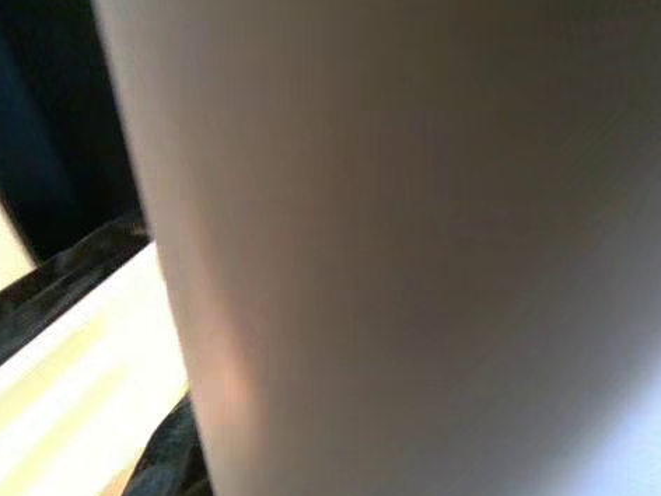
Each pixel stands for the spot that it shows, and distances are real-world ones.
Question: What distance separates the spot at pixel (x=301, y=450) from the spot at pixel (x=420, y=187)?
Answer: Best guess: 2.9 cm.

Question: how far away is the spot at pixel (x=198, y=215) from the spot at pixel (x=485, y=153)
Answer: About 2.5 cm apart.

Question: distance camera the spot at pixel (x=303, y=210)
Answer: The spot at pixel (x=303, y=210) sits about 4.7 cm away.

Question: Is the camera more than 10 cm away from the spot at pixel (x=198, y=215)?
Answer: no

